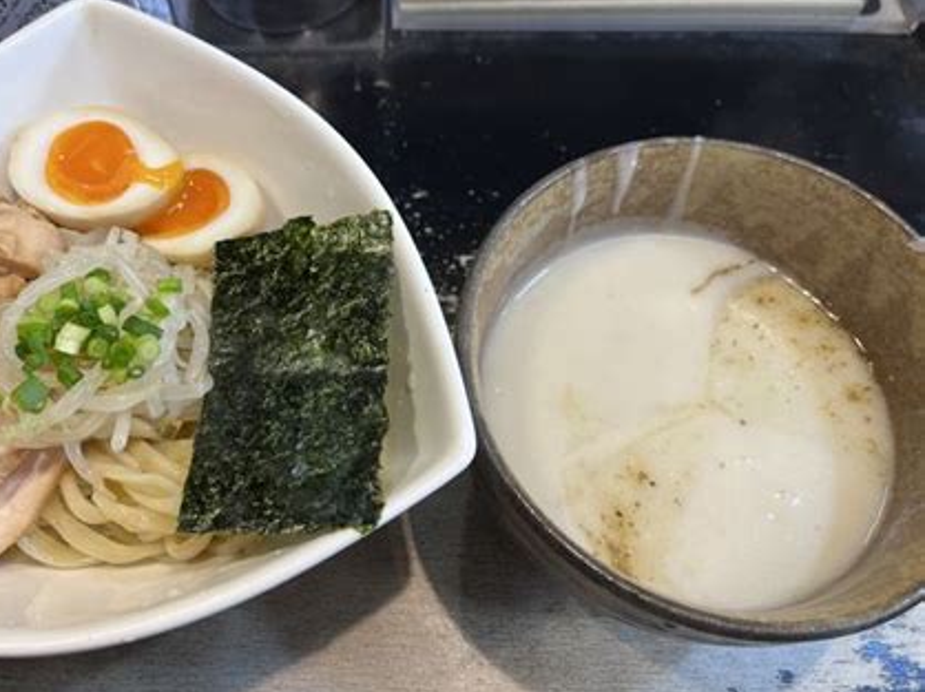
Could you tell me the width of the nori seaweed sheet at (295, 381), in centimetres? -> 5.3 centimetres
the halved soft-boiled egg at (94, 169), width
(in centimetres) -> 3.9 centimetres
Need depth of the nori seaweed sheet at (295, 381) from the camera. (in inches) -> 19.4 inches
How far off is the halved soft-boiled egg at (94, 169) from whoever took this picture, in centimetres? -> 54.6 centimetres
